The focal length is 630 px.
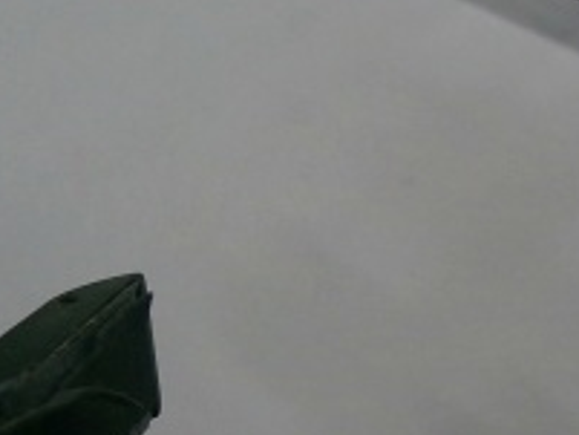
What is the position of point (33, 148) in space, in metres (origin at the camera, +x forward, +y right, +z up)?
(0.243, -0.089, 0.024)

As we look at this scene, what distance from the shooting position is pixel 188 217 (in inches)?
8.34

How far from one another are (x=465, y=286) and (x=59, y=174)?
0.475 feet

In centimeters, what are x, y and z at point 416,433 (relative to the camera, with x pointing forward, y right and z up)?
(15.9, 3.3, -5.7)

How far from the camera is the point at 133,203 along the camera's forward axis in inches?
8.67

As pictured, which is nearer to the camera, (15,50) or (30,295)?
(30,295)

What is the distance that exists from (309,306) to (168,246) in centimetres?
5.2

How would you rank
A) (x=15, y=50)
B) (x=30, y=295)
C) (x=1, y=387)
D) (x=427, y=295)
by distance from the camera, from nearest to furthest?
(x=1, y=387) < (x=427, y=295) < (x=30, y=295) < (x=15, y=50)

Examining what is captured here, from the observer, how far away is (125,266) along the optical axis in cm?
20.7

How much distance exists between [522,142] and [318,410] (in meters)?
0.109

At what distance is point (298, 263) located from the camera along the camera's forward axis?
19.4 centimetres

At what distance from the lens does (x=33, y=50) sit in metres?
0.272

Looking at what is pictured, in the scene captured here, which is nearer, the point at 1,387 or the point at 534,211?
the point at 1,387

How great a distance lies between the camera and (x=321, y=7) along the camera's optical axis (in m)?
0.254

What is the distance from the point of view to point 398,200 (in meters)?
0.198

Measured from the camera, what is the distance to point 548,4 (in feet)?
0.760

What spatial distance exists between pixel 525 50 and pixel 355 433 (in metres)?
0.149

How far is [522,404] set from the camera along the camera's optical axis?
15.6 centimetres

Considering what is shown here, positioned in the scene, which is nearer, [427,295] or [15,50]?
[427,295]

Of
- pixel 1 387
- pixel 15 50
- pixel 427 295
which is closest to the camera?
pixel 1 387

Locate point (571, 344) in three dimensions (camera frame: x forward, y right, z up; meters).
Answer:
(0.161, 0.078, -0.035)

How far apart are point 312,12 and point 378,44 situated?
0.107ft

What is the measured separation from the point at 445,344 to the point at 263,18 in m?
0.152
